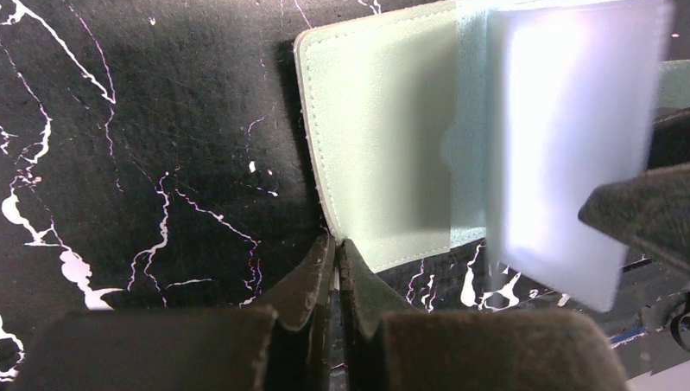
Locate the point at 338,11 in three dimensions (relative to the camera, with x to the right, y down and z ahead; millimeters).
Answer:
(-2, -60, 122)

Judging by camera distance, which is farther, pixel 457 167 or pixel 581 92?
pixel 457 167

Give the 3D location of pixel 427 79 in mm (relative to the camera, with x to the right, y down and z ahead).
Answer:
(30, -43, 138)

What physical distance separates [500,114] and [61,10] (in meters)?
0.147

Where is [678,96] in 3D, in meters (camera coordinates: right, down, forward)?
(0.164, -0.048, 0.183)

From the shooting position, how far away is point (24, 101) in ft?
0.343

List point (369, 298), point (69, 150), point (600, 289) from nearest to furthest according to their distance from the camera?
1. point (369, 298)
2. point (69, 150)
3. point (600, 289)

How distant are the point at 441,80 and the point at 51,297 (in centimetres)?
16.0

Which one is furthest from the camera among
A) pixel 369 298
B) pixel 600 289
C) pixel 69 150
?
pixel 600 289

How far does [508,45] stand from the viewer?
13.6 cm

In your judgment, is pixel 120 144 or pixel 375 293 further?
pixel 120 144

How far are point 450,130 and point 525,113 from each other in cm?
2.8

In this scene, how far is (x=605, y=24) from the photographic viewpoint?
11.2 centimetres

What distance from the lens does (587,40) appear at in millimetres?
117

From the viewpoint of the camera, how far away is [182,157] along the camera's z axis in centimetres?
12.4

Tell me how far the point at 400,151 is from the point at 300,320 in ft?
0.295

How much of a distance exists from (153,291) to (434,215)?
0.118 meters

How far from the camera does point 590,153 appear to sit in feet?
0.419

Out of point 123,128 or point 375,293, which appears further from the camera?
point 123,128

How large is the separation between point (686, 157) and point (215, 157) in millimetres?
156

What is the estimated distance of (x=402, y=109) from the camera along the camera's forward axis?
13.9 centimetres

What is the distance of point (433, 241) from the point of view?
17.1cm

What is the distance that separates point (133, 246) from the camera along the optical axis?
0.428ft
